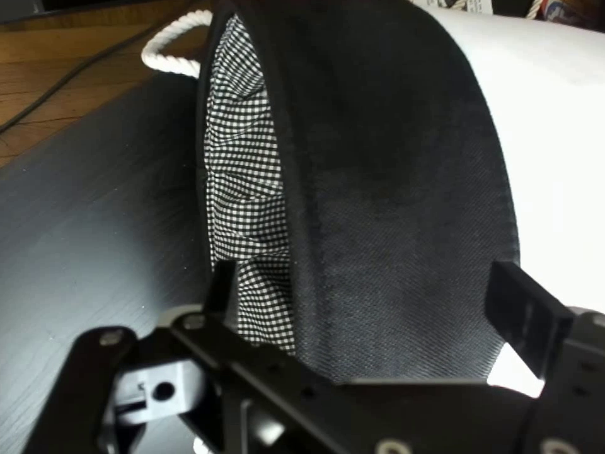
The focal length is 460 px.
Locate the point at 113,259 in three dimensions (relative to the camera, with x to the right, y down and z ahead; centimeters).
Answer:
(-19.6, 3.4, 46.7)

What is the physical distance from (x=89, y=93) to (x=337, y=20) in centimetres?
67.8

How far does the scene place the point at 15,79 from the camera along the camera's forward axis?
2.387 ft

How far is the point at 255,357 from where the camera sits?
93 mm

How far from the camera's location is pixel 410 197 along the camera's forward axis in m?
0.21

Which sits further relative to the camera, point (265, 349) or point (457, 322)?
point (457, 322)

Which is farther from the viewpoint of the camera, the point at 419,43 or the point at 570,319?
the point at 419,43

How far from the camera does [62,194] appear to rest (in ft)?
1.43

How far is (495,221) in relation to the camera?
8.92 inches

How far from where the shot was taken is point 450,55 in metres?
0.24

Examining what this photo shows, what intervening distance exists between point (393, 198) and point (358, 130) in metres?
0.04

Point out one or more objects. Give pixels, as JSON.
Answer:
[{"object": "white rope handle", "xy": [174, 64]}]

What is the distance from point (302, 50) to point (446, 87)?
7.3 centimetres

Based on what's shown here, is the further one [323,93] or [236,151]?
[236,151]

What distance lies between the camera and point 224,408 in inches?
3.79

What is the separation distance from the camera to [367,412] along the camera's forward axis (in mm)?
77

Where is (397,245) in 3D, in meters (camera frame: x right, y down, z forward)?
(0.041, 0.008, 0.205)

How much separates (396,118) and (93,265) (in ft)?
1.20
